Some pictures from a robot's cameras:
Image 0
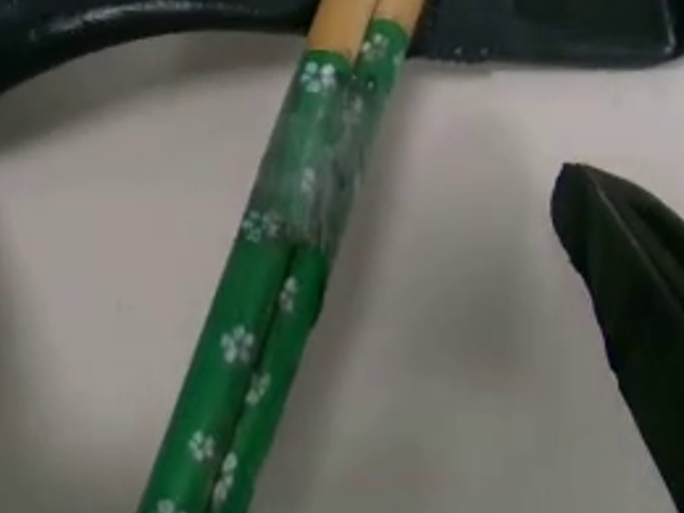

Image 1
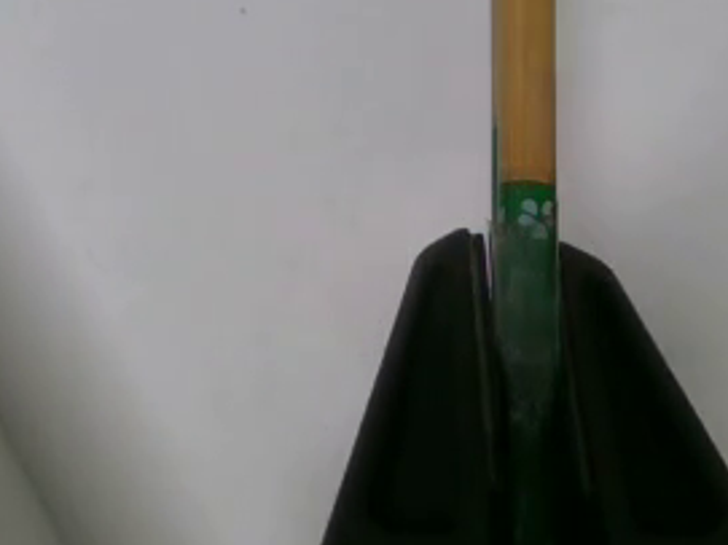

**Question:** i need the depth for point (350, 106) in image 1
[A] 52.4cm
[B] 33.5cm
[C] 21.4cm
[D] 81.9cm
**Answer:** C

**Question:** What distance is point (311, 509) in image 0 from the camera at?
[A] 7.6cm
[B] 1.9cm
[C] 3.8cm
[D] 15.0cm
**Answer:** D

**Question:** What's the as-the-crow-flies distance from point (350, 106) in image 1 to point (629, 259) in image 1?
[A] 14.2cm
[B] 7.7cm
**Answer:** B

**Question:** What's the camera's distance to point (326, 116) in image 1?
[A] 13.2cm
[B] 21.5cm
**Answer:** B

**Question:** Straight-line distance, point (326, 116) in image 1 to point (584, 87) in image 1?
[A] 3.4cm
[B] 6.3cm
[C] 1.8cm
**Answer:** B

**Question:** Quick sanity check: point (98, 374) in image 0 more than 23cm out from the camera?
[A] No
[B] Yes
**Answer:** A

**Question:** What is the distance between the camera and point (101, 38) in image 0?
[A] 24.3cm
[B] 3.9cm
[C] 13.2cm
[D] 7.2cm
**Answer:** C

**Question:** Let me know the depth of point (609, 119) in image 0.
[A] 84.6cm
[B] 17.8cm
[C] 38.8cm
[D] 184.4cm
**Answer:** B

